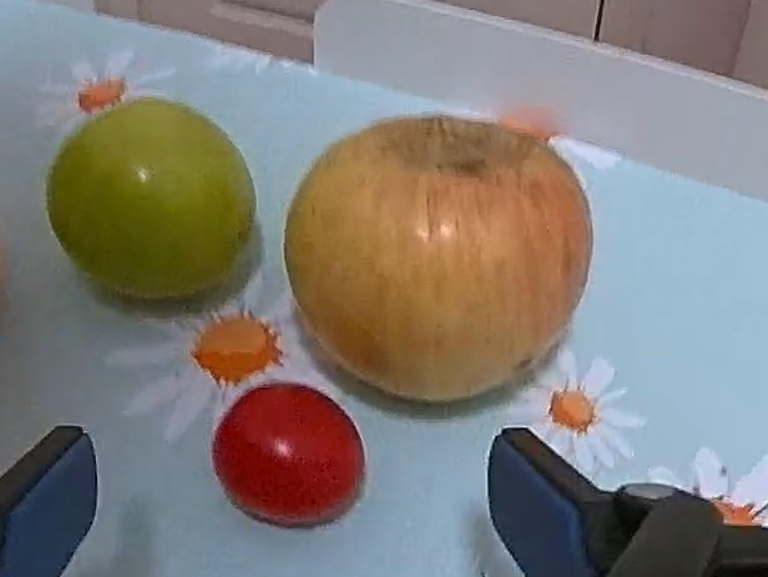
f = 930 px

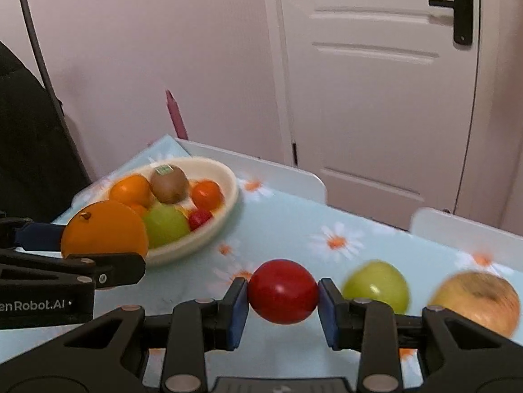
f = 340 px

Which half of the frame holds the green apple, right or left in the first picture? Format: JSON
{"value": "left"}
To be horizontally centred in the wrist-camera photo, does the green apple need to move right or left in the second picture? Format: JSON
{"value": "left"}
